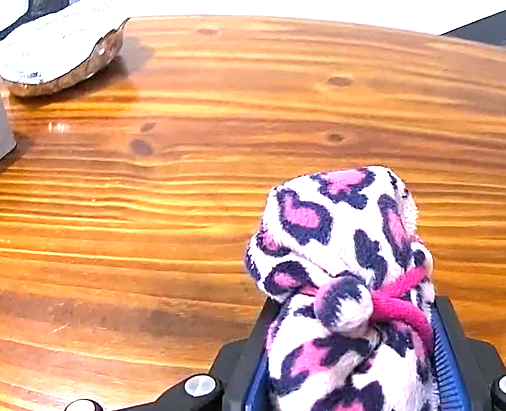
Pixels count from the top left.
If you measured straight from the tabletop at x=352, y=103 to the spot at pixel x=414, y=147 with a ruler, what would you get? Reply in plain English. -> Between the tabletop at x=352, y=103 and the spot at pixel x=414, y=147, the distance is 0.089 meters.
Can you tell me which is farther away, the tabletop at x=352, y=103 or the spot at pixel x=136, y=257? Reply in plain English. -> Of the tabletop at x=352, y=103 and the spot at pixel x=136, y=257, the camera is farther from the tabletop at x=352, y=103.
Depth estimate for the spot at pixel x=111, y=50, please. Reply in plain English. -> The z-distance from the camera to the spot at pixel x=111, y=50 is 0.456 meters.
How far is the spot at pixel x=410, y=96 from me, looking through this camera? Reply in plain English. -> Measured from the camera, the spot at pixel x=410, y=96 is 0.418 meters away.
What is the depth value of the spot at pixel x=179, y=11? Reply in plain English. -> From the lens, the spot at pixel x=179, y=11 is about 1.747 meters away.
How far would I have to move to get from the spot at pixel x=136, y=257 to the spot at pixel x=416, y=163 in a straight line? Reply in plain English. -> The distance from the spot at pixel x=136, y=257 to the spot at pixel x=416, y=163 is 0.236 meters.
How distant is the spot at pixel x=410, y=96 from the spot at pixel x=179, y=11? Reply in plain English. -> Measured point to point, the spot at pixel x=179, y=11 and the spot at pixel x=410, y=96 are 1.624 meters apart.
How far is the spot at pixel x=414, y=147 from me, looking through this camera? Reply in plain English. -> Measured from the camera, the spot at pixel x=414, y=147 is 0.346 meters away.
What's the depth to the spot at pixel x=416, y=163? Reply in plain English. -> The z-distance from the camera to the spot at pixel x=416, y=163 is 0.331 meters.
